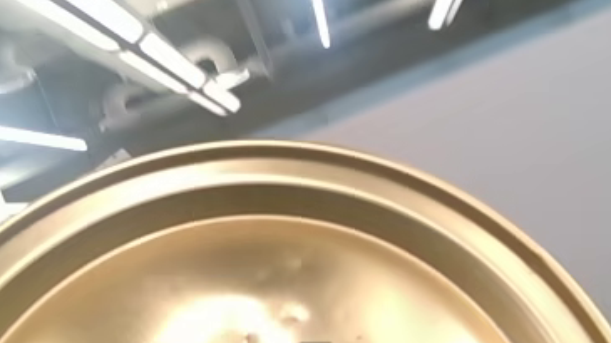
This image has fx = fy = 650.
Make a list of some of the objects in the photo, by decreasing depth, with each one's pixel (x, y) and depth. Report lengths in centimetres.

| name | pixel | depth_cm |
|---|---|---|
| white tube light | [226, 99] | 436.0 |
| white tube light | [168, 81] | 388.1 |
| white tube light | [156, 47] | 336.1 |

